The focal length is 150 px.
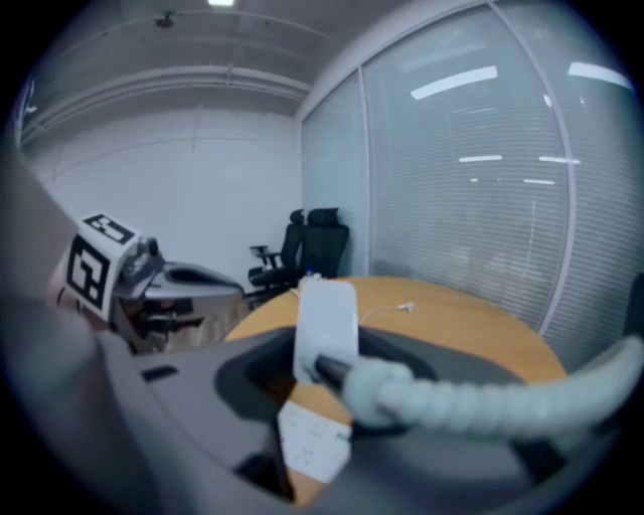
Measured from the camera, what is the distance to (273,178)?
1832 millimetres

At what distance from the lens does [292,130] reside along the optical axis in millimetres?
1803

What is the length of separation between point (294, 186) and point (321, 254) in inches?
49.07

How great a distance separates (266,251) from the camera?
6.443 ft

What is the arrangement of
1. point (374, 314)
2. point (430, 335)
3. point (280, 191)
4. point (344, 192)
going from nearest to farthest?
point (430, 335)
point (374, 314)
point (344, 192)
point (280, 191)

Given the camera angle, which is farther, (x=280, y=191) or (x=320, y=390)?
(x=280, y=191)

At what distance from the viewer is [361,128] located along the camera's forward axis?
91.6 cm

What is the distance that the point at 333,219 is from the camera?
122.6 cm

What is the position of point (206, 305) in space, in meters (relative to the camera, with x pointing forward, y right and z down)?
(0.121, -0.115, 0.051)

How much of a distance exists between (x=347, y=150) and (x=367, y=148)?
23.2 centimetres

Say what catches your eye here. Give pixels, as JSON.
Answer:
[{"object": "charger", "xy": [327, 323]}, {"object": "strip", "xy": [314, 443]}]

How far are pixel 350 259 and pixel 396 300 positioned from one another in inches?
28.96

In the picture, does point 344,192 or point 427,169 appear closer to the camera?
point 427,169

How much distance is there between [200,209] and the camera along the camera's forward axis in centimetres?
145.5

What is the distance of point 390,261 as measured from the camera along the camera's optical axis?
3.075ft

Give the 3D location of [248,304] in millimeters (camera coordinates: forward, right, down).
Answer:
(1777, -995, 656)

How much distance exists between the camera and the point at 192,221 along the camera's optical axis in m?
1.43

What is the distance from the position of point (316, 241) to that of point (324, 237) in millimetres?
98
